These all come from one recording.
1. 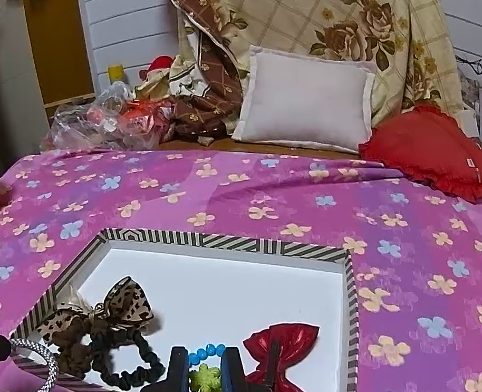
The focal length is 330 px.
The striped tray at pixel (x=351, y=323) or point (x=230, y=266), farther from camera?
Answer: Point (x=230, y=266).
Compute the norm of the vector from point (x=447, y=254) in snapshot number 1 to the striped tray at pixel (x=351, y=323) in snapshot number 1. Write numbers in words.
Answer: Ten inches.
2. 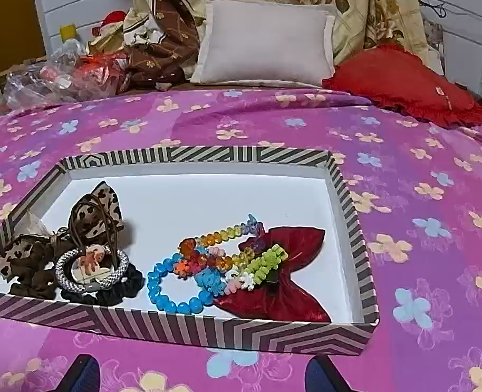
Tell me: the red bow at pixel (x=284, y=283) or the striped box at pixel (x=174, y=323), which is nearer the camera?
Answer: The striped box.
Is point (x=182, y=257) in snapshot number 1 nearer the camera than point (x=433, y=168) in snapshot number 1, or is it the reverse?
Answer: Point (x=182, y=257) in snapshot number 1.
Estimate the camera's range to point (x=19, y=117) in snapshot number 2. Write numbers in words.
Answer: Twenty-nine inches.
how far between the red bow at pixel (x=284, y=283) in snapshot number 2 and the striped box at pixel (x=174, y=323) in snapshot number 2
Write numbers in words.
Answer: Three inches.
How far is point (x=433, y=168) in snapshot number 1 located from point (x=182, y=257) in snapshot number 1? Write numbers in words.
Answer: Twenty-three inches.
